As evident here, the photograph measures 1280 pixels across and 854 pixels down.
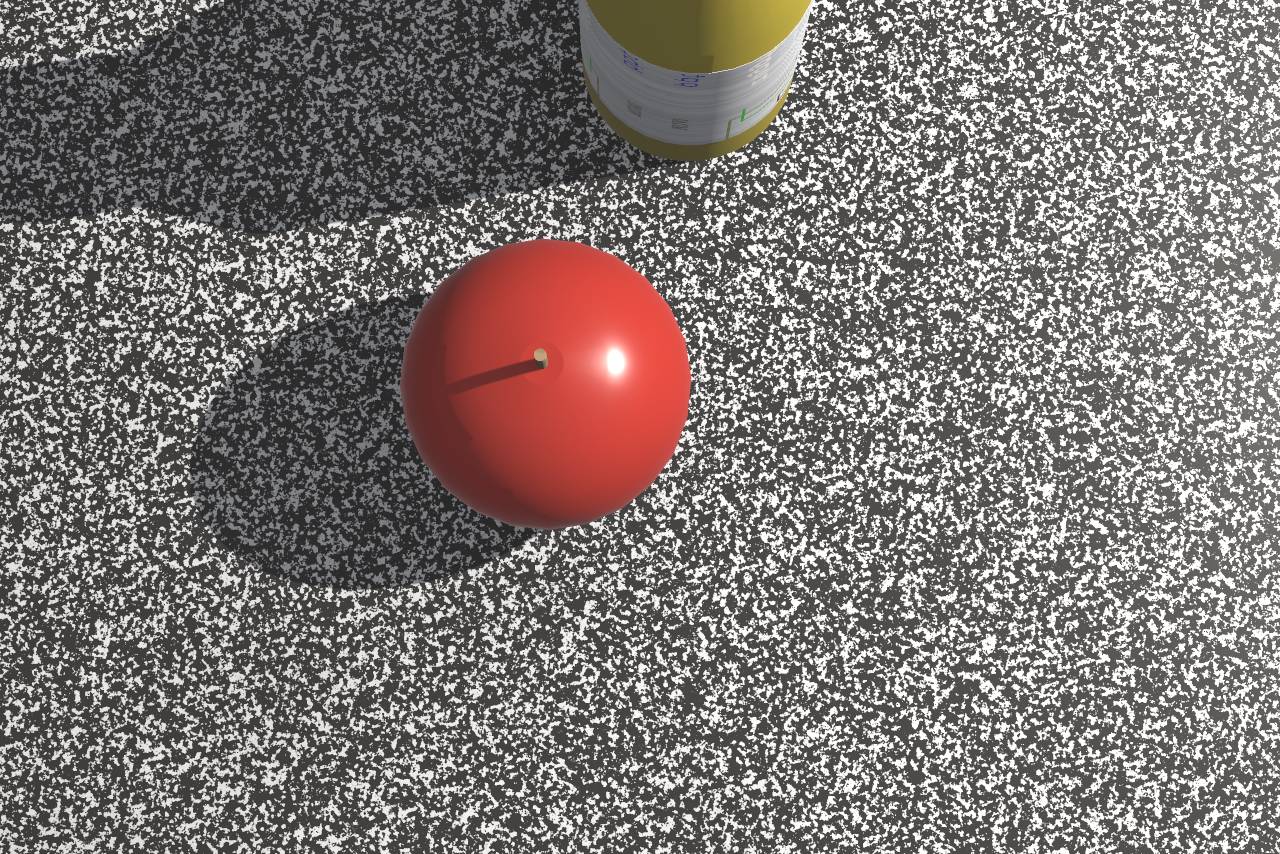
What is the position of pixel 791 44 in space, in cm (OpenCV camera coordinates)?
(3.1, -7.8, 48.0)

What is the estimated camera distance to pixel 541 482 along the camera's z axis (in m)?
0.48

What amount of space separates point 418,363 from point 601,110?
8.4 centimetres

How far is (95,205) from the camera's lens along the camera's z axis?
0.54 metres

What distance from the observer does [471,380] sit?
18.77 inches

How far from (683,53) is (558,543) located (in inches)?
4.88

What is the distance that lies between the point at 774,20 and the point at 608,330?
0.07m

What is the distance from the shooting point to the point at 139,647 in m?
0.52

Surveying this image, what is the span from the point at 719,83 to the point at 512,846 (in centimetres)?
17.2

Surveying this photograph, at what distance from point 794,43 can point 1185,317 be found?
0.12 meters

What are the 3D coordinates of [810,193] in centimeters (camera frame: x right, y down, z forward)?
(3.9, -5.3, 53.8)

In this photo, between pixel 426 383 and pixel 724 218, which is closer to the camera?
pixel 426 383

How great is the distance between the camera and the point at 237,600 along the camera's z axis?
0.53 meters

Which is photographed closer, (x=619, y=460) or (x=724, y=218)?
(x=619, y=460)

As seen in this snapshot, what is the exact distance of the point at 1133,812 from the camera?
520 millimetres

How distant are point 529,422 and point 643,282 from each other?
1.65 inches

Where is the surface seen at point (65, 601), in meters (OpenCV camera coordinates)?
(-0.127, 0.039, 0.524)

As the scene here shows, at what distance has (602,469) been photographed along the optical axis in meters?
0.48

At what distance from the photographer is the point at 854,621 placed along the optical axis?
52.5cm

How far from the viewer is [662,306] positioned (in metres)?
0.49
